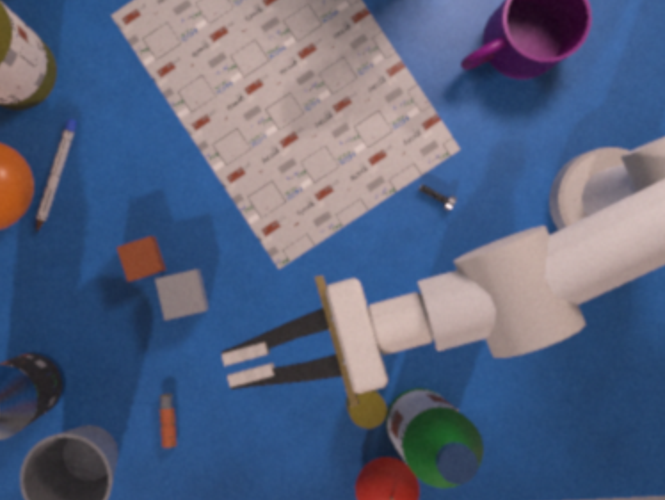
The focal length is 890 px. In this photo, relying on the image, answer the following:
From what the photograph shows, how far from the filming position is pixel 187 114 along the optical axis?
33.94 inches

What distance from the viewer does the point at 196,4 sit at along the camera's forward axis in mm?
864

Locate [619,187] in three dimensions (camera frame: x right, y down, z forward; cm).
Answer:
(23.5, -5.1, 76.2)

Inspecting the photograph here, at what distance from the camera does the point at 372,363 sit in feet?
2.220

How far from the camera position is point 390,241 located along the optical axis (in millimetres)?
875

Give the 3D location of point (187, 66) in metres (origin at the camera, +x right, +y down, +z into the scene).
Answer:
(-0.141, -0.179, 0.862)

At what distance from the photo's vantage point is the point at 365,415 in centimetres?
83.3

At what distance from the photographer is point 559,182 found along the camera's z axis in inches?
33.92

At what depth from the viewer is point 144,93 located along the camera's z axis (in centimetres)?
86.0

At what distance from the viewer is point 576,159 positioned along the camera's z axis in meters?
0.860

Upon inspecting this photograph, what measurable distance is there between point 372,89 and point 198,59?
17.2cm

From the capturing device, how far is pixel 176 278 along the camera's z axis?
2.694 ft

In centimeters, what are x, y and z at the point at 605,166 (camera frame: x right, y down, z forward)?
(25.0, -7.7, 85.4)
